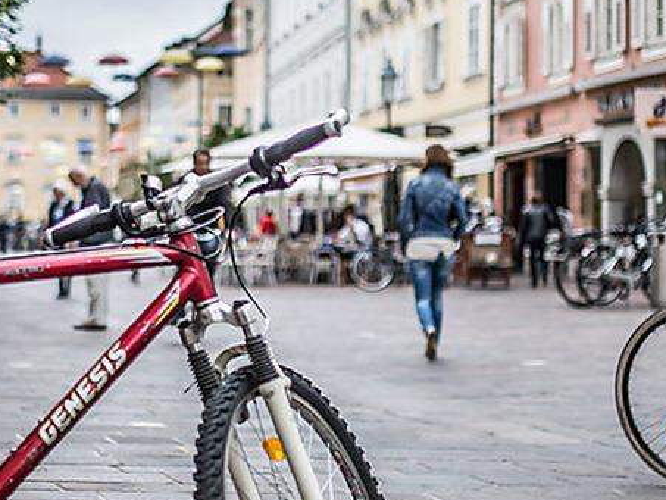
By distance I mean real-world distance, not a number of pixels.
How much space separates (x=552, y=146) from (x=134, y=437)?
97.6ft

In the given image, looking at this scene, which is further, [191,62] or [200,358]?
[191,62]

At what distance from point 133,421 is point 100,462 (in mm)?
1807

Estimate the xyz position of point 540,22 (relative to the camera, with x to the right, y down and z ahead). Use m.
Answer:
(4.42, -4.84, 40.24)

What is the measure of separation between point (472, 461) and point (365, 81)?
48.9 metres

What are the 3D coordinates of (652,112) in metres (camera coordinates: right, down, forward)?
(5.08, -2.19, 30.06)

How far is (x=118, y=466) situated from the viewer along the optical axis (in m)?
8.14

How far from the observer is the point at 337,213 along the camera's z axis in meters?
41.7

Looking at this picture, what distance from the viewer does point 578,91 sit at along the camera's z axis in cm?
3726

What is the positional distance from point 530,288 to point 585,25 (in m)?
8.09

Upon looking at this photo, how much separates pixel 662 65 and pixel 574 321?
40.2ft

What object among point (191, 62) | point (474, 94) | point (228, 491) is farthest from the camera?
point (191, 62)

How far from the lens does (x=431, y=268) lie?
1619 centimetres

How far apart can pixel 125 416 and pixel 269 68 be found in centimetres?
6901

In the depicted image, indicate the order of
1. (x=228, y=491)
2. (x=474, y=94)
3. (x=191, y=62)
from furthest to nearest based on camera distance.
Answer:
(x=191, y=62), (x=474, y=94), (x=228, y=491)

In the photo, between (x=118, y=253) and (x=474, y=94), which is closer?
(x=118, y=253)

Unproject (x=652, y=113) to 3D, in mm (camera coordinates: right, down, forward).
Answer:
(5082, -2166, 30059)

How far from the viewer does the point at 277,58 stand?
76.8 meters

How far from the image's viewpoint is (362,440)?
31.3 ft

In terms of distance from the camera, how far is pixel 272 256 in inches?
1344

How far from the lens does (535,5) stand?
40.6 meters

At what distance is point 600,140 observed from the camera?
35860mm
